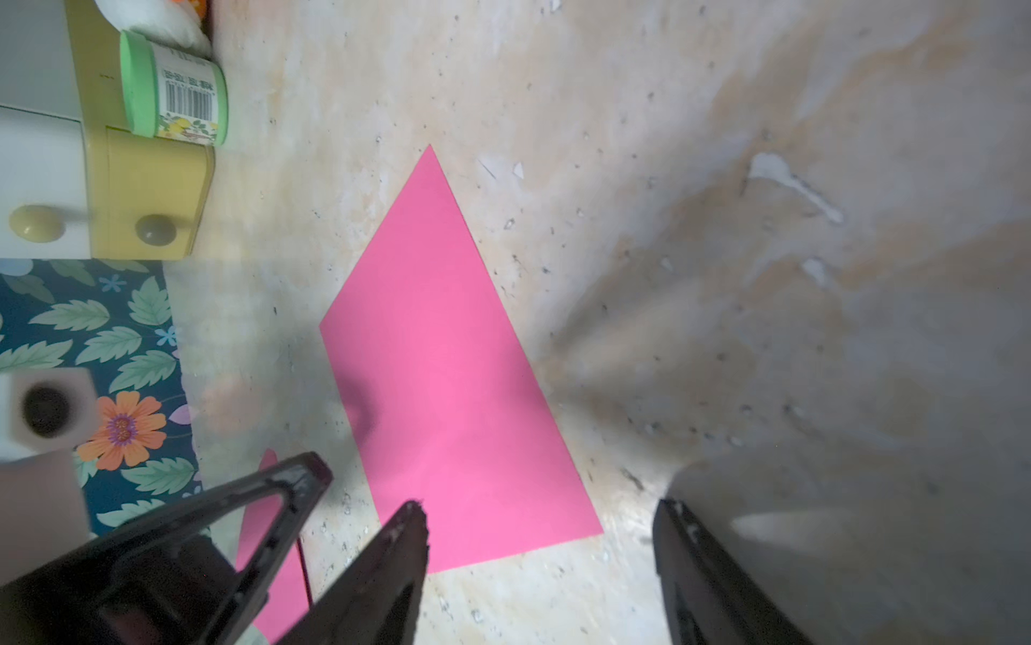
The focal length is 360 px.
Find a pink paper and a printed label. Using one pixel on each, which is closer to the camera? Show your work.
Pink paper: at (456, 431), depth ≈ 15.0 cm
Printed label: at (188, 97), depth ≈ 28.0 cm
Depths: 15.0 < 28.0
Closer: pink paper
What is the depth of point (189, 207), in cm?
36.7
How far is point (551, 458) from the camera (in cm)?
11.9
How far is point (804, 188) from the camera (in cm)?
7.2
